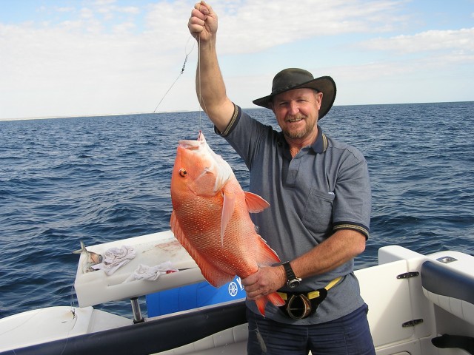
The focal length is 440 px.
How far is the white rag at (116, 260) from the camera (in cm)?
330.5
